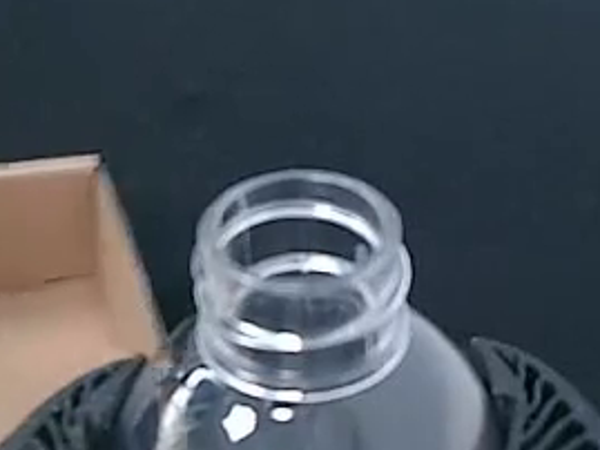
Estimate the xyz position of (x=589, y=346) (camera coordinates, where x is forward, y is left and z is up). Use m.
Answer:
(0.342, -0.099, -0.041)

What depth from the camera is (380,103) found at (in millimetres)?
412

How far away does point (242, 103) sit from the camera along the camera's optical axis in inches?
15.86

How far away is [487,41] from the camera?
1.472ft

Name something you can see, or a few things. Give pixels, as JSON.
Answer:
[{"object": "clear plastic bottle", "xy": [304, 299]}]

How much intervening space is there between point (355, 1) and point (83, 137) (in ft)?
0.478

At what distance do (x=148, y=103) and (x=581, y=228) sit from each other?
174 mm

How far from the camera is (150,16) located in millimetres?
434

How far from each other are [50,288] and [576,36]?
0.266 meters

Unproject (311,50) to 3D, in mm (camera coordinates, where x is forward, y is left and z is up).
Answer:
(430, -5, 75)

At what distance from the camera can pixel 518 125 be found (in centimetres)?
41.6

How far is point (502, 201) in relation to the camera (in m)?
0.385

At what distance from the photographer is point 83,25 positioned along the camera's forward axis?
42.6 centimetres

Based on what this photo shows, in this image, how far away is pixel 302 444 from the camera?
106mm
